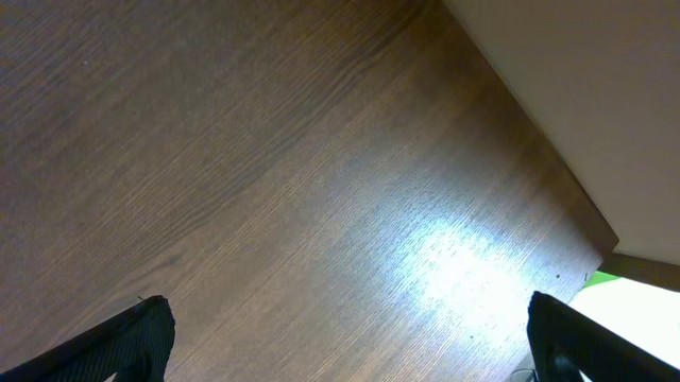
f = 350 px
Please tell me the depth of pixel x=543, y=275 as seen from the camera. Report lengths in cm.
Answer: 42.3 cm
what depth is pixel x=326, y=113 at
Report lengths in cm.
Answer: 34.8 cm
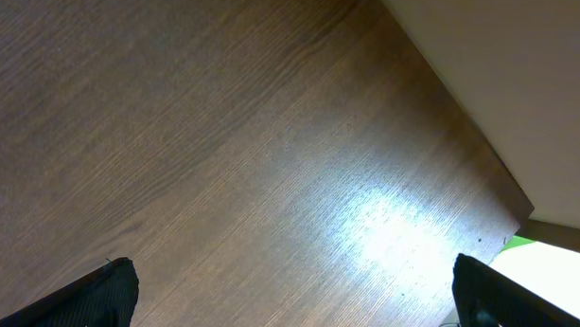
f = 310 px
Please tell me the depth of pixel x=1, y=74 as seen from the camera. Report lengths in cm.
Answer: 27.9 cm
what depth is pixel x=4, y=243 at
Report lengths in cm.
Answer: 28.8 cm
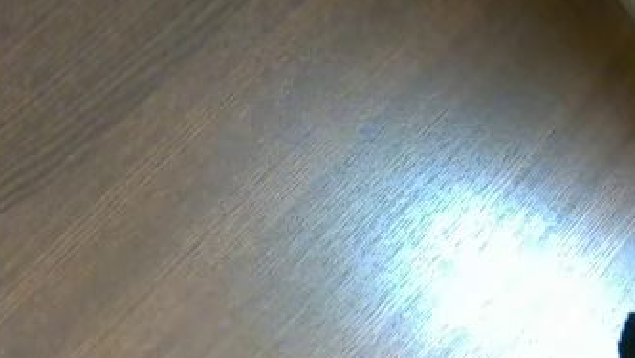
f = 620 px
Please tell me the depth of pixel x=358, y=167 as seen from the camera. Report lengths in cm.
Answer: 37.2 cm
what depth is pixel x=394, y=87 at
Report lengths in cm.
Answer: 37.2 cm
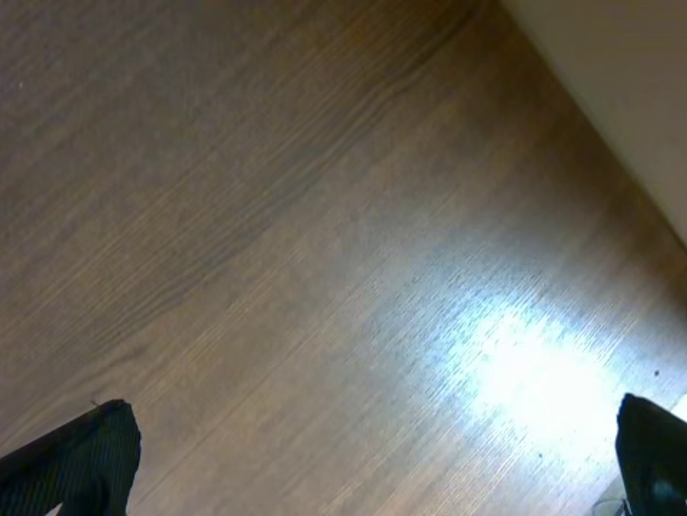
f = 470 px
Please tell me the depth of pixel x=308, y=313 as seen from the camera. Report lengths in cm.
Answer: 35.0 cm
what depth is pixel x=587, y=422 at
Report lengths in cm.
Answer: 40.7 cm
